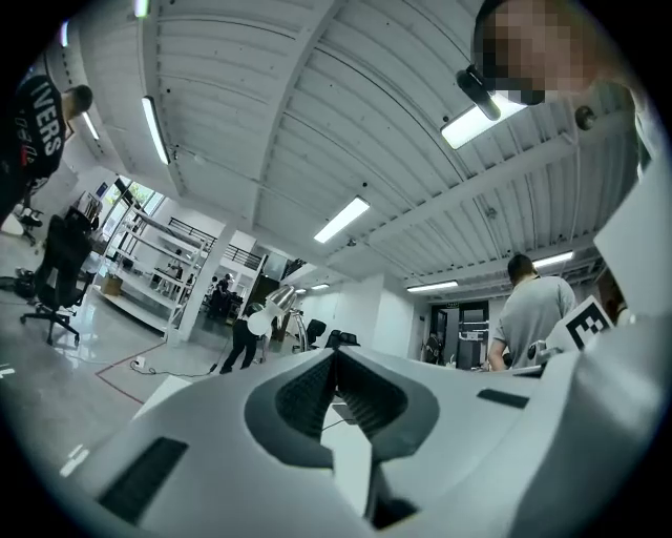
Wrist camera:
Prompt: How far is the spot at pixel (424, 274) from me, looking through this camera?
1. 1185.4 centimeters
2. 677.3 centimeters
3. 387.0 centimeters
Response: 3

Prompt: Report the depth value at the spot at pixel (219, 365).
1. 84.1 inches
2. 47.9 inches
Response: 1

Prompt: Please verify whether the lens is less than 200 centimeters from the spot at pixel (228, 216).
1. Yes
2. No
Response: 2

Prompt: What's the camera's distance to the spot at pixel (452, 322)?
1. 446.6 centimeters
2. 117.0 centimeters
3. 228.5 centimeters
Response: 1

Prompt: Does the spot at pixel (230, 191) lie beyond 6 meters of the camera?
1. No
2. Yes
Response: 1

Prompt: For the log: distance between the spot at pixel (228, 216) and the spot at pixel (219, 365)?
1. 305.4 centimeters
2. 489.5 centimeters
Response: 1

